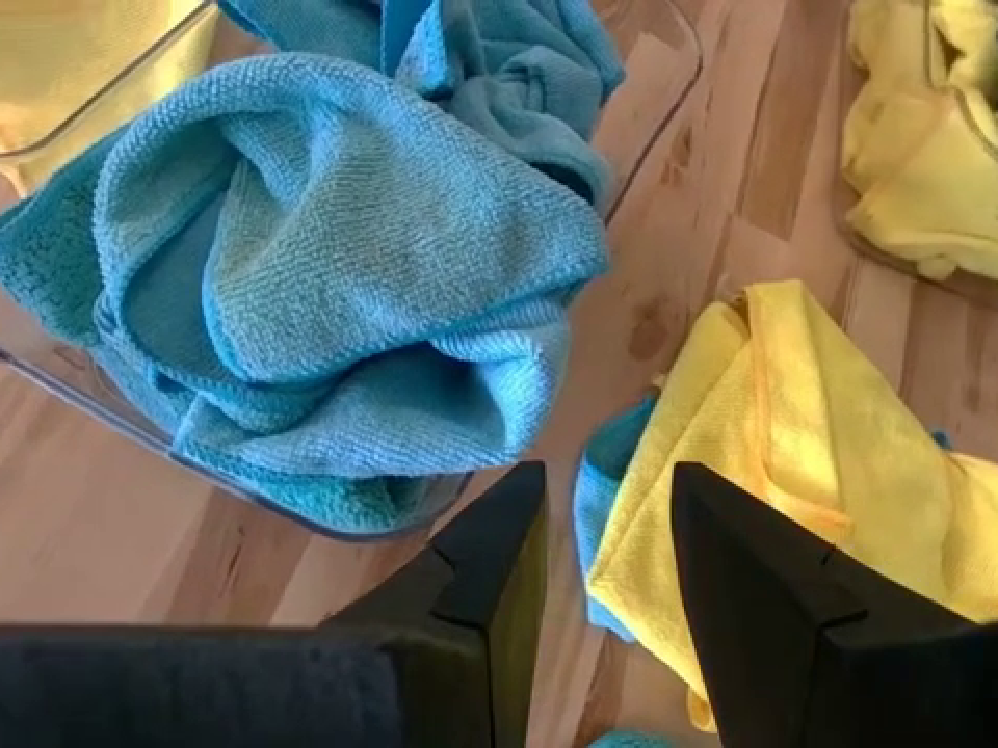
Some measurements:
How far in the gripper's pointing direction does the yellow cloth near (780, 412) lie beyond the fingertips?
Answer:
Approx. 19.6 cm.
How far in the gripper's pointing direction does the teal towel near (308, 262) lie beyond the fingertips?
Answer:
Approx. 8.0 cm.
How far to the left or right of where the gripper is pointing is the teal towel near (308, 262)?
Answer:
7.6 cm left.
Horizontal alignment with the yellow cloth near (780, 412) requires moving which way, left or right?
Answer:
Right.
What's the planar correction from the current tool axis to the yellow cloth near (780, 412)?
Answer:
9.5 cm right and 6.7 cm down.
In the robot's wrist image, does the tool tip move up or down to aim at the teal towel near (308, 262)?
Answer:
Up.
